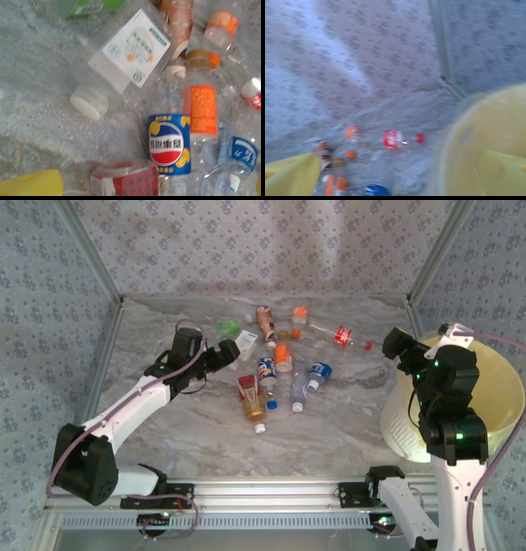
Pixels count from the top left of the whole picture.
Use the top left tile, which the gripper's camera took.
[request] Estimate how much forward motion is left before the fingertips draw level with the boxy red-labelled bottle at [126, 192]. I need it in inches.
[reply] 2.7 inches more.
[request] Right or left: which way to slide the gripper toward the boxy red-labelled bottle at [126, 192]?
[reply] Pretty sure it's left.
